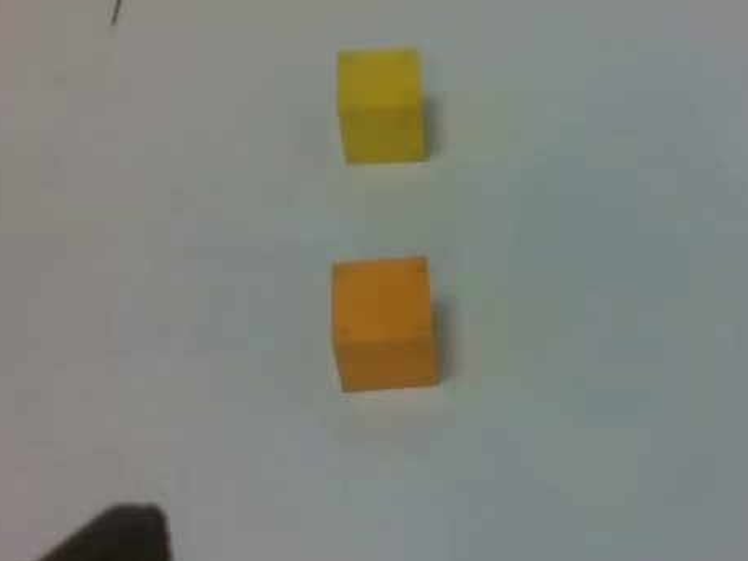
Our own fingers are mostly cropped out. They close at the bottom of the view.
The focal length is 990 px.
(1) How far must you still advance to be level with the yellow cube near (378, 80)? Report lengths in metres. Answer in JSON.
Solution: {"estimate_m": 0.377}
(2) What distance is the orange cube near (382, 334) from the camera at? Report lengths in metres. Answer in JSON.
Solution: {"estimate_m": 0.381}
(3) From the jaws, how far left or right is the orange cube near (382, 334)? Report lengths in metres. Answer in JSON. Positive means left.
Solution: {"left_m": 0.035}
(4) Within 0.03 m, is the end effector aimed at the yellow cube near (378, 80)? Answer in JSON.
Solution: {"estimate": false}
